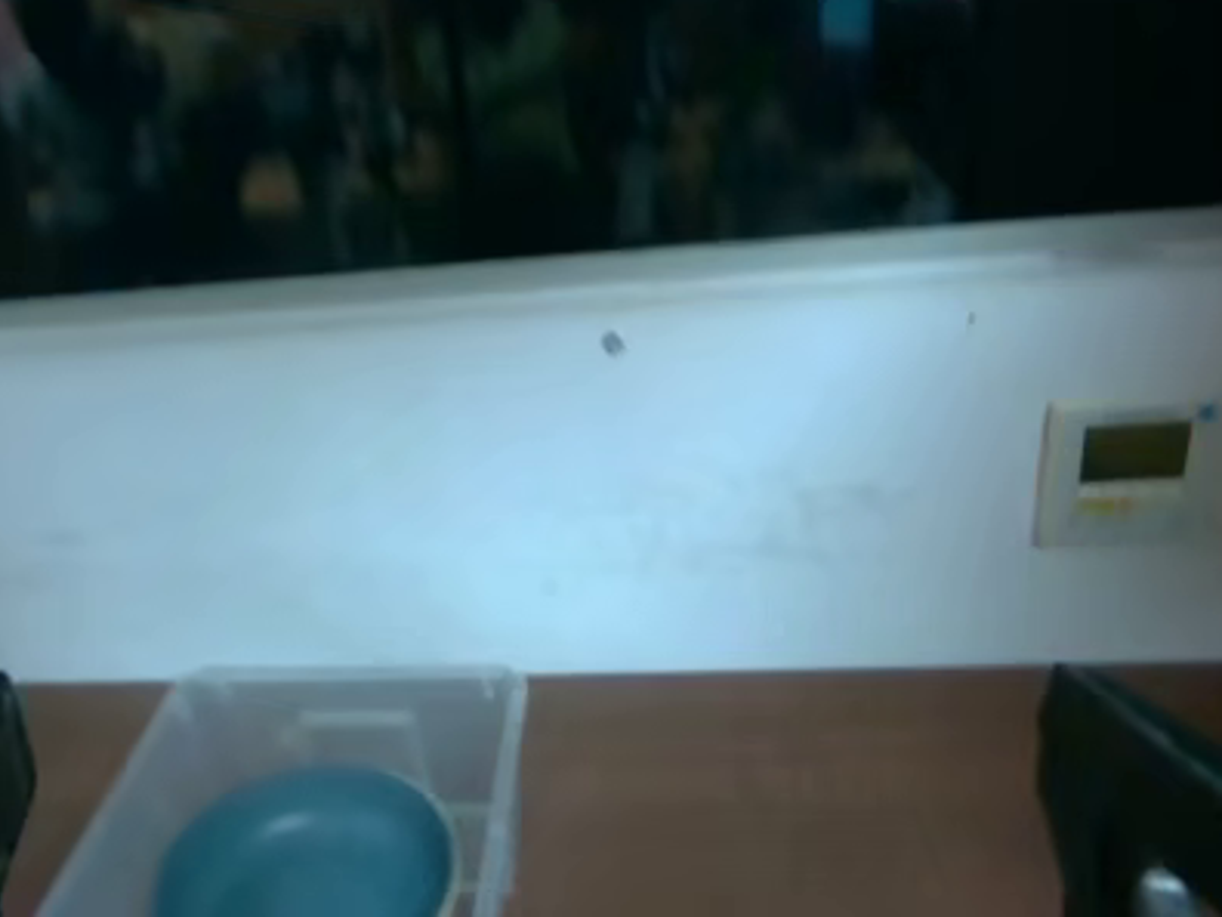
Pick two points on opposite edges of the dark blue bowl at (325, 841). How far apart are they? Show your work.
Real size ≈ 19.7 cm
Edges: (174, 842), (452, 842)
Apparent size = 452 - 174 = 278 px
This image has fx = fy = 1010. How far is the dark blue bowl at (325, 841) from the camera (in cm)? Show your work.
Depth = focal length × real size / apparent size = 1010 × 19.7 / 278 = 71.6 cm
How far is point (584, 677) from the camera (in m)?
0.907
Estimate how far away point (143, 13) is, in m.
0.714
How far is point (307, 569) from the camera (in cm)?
91.4
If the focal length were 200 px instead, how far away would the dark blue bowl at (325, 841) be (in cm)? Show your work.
Depth = focal length × real size / apparent size = 200 × 19.7 / 278 = 14.2 cm
